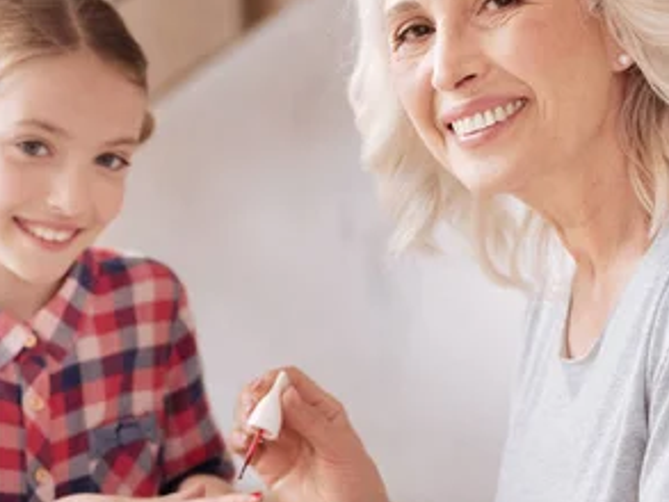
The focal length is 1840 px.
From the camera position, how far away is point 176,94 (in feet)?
11.3

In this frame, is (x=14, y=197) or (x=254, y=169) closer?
(x=14, y=197)

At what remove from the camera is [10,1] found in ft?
5.66

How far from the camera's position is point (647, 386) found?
148cm

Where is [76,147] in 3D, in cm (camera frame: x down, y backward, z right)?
(-10, -170, -24)

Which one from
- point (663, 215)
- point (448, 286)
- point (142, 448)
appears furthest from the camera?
point (448, 286)

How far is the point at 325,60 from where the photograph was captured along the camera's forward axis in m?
3.31

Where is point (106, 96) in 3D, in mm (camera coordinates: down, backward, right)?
(-143, -1713, -212)

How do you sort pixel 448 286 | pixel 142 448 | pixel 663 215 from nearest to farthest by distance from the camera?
1. pixel 663 215
2. pixel 142 448
3. pixel 448 286

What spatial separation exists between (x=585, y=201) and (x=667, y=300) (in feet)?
0.62

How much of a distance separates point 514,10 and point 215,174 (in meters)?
1.90

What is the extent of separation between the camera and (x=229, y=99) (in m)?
3.41

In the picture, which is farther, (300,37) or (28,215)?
(300,37)

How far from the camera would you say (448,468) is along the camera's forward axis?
3.39m

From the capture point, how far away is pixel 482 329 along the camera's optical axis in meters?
3.30

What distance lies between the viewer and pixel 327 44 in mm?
3314

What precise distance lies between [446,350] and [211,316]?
1.54 feet

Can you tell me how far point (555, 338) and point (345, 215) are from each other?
1629 mm

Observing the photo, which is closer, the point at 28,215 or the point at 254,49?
the point at 28,215

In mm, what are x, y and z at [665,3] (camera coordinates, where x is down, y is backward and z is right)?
(-207, -1546, 277)

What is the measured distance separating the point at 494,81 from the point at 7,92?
45 cm

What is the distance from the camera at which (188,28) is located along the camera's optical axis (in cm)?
305

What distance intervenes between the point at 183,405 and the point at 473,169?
438 mm
